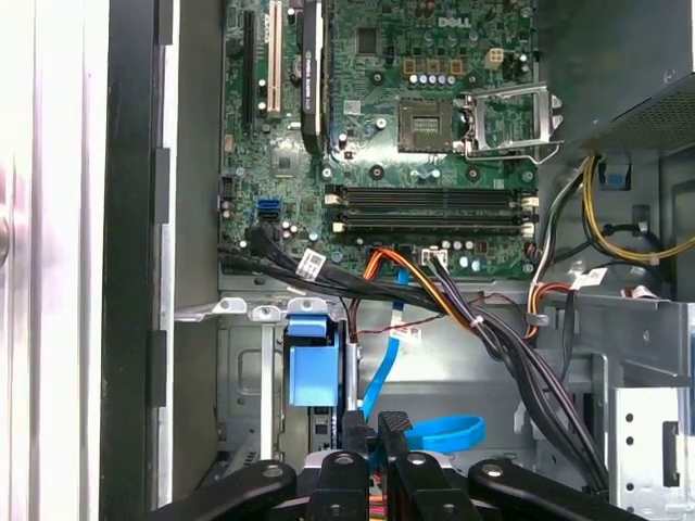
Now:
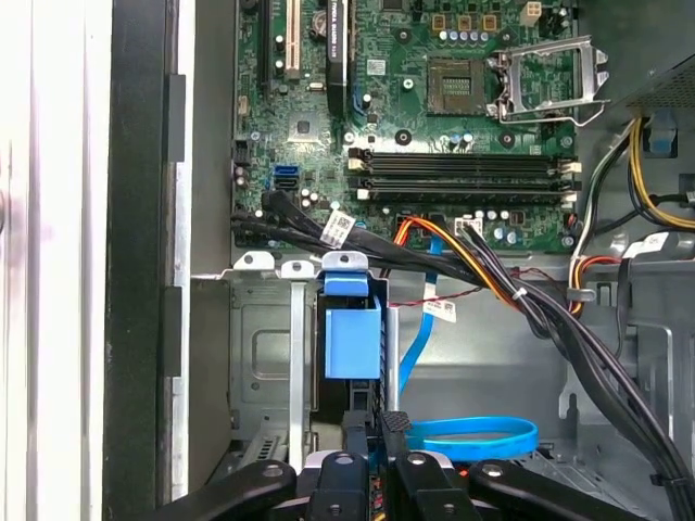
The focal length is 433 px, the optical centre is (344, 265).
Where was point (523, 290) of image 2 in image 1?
[480, 318]
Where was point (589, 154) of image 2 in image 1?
[549, 186]
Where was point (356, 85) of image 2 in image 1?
[333, 125]
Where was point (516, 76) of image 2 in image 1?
[480, 116]
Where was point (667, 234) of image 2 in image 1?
[605, 270]
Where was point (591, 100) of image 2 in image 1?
[547, 141]
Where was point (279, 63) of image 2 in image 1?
[262, 105]
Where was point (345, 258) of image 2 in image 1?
[308, 304]
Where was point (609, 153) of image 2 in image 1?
[567, 186]
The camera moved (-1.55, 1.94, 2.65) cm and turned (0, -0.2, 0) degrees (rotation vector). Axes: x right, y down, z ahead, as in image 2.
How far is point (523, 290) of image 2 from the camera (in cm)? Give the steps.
Same point in image 1: (480, 318)
Lens distortion: small
With the camera's turn undone = (480, 318) rotated by (0, 0.2, 0) degrees = (482, 318)
Disparity in x = 482 - 523 = -41 px
Pixels from centre = 482 - 344 = 138 px
Depth = (focal length · move right - pixels from centre · move ahead) / disparity = (433 · (-1.55) - 138 · 2.65) / (-41) = (-671.15 - 365.7) / (-41) = -1036.85 / (-41) = 25.3 cm
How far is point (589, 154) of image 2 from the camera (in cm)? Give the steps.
Same point in image 1: (549, 186)
Lens distortion: small
With the camera's turn undone = (549, 186) rotated by (0, 0.2, 0) degrees = (551, 186)
Disparity in x = 551 - 589 = -38 px
Pixels from centre = 551 - 344 = 207 px
Depth = (focal length · move right - pixels from centre · move ahead) / disparity = (433 · (-1.55) - 207 · 2.65) / (-38) = (-671.15 - 548.55) / (-38) = -1219.7 / (-38) = 32.1 cm
